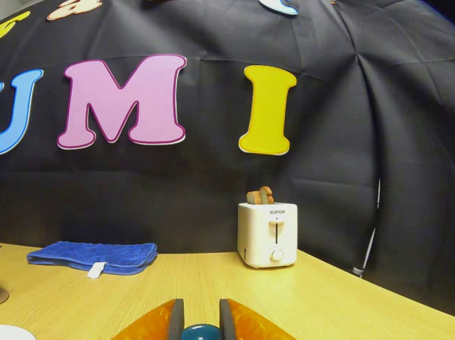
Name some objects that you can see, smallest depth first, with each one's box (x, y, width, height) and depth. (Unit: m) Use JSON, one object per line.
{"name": "white toaster", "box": [237, 203, 61, 65], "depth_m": 0.484}
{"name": "blue towel", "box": [27, 241, 130, 34], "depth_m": 0.543}
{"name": "pink letter M", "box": [57, 55, 130, 94], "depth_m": 0.549}
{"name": "yellow letter I", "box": [238, 65, 59, 90], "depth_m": 0.550}

